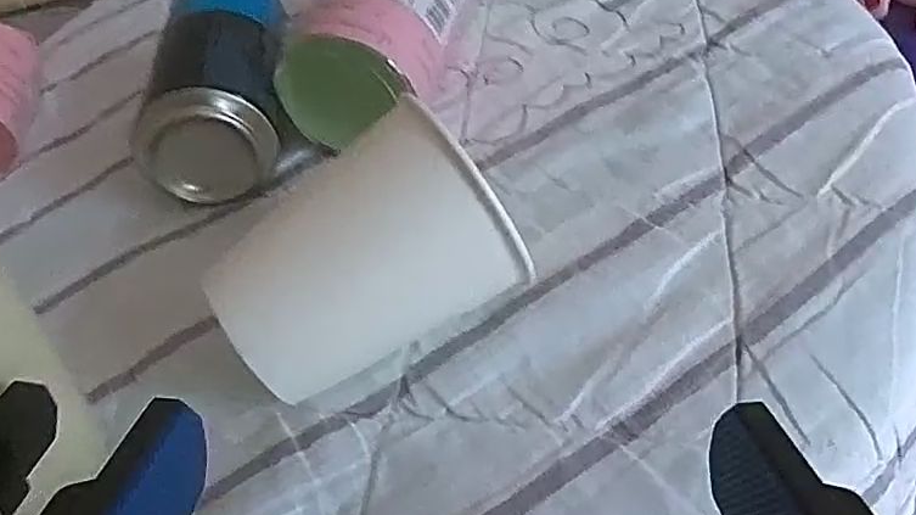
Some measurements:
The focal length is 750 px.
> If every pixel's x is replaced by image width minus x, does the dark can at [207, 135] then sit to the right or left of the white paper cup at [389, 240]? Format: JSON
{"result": "right"}
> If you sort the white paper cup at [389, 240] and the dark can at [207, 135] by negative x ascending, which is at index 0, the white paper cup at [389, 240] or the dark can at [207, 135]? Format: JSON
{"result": "the white paper cup"}
